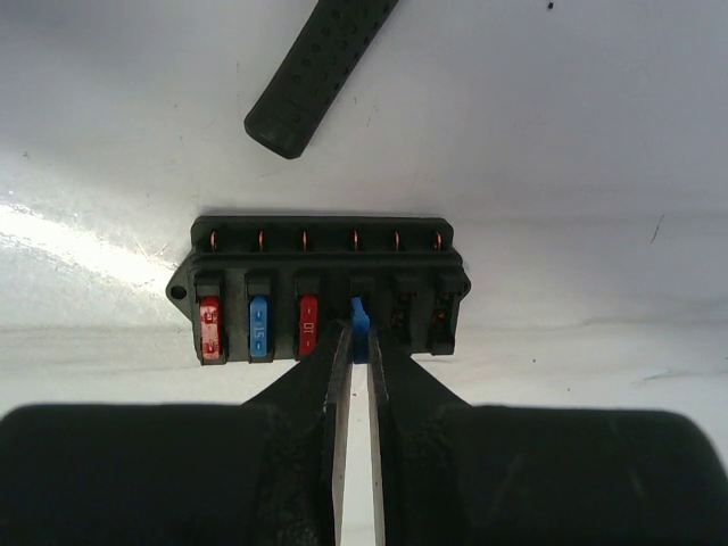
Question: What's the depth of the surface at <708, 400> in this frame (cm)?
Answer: Roughly 24.3 centimetres.

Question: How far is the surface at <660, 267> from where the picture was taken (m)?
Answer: Roughly 0.201 metres.

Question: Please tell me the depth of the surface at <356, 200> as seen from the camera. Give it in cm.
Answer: Roughly 16.5 centimetres.

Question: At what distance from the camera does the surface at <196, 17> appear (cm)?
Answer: Roughly 13.4 centimetres.

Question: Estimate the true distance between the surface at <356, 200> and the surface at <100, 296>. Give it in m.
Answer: Roughly 0.100 metres.

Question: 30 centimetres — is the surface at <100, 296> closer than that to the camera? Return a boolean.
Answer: True

